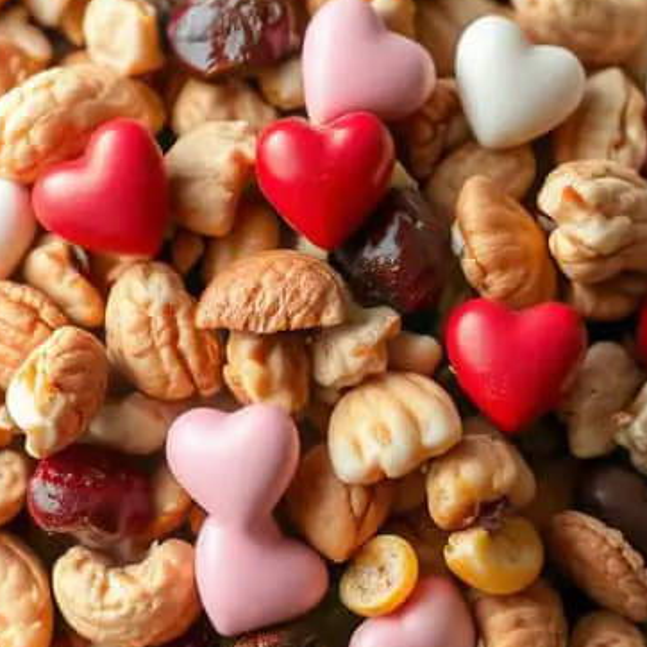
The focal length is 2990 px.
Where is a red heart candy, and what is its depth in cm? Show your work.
Pixel: (326, 172)
Edges: (260, 188), (394, 156)
Size in the image = √((394 - 260)² + (188 - 156)²) = 138 px
Real size ≈ 1.7 cm
Depth = focal length · real size / size in the image = 2990 · 1.7 / 138 = 36.8 cm
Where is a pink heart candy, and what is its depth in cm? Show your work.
Pixel: (254, 578)
Edges: (195, 565), (326, 590)
Size in the image = √((326 - 195)² + (590 - 565)²) = 133 px
Real size ≈ 1.7 cm
Depth = focal length · real size / size in the image = 2990 · 1.7 / 133 = 38.2 cm
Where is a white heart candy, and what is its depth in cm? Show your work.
Pixel: (515, 83)
Edges: (460, 38), (563, 122)
Size in the image = √((563 - 460)² + (122 - 38)²) = 133 px
Real size ≈ 1.7 cm
Depth = focal length · real size / size in the image = 2990 · 1.7 / 133 = 38.2 cm
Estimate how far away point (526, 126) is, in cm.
38.8
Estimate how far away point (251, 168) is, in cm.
38.8
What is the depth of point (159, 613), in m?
0.384
